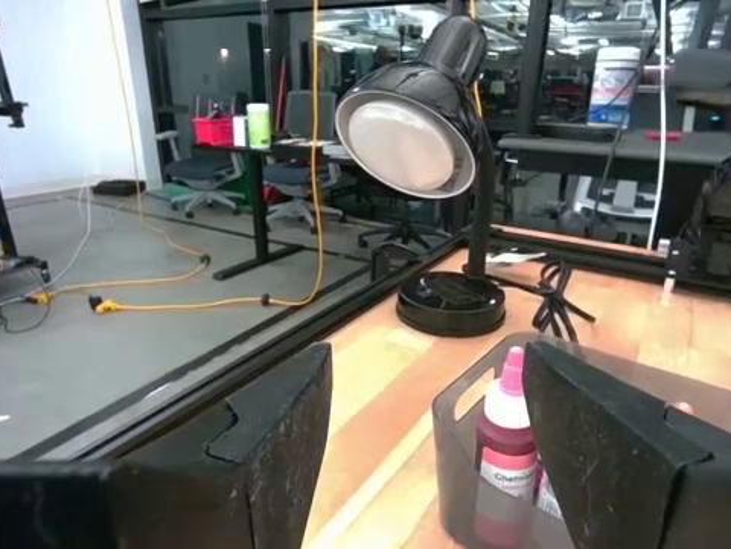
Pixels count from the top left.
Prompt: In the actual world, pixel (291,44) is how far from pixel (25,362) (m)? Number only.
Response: 2.72

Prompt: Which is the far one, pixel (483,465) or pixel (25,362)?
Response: pixel (25,362)

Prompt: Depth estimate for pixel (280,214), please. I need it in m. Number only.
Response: 3.66

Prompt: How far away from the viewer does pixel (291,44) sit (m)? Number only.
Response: 3.65

